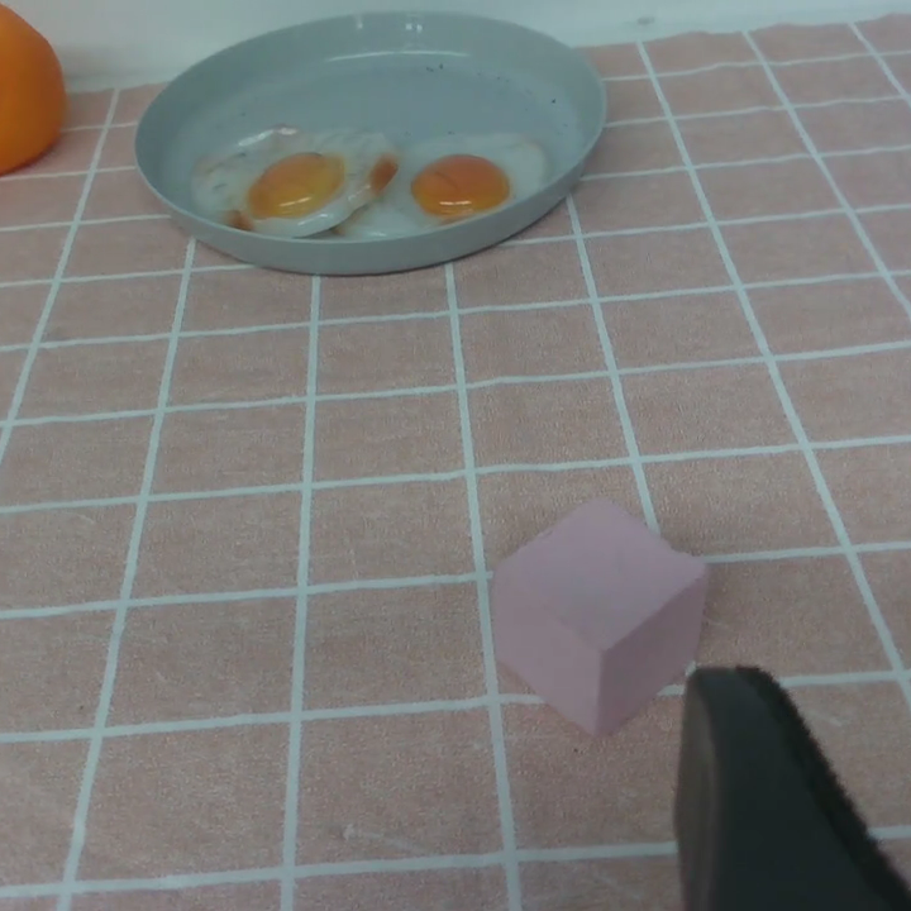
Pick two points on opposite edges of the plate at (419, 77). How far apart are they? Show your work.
Actual size ≈ 17.9 cm
Opposite edges: (136, 143), (595, 143)
Size in the image = 595 − 136 = 459 px
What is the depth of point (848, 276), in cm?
38.0
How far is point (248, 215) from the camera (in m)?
0.423
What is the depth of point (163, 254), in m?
0.429
